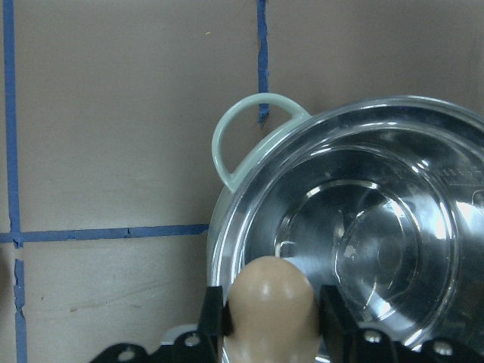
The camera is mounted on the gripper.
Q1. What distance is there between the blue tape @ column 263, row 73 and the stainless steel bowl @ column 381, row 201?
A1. 16.5 centimeters

